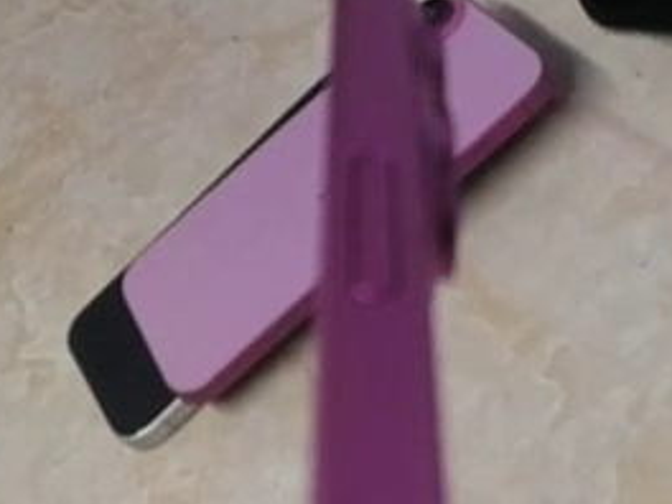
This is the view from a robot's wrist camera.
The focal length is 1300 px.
Of point 421,128 and point 594,166, which has the smaller depth?
Answer:
point 421,128
Which has more distance from the camera: point 184,131 or point 462,64?
Answer:
point 184,131
Is point 108,258 in front of point 574,75, as seen from the camera? (Y/N)
Answer:
N.
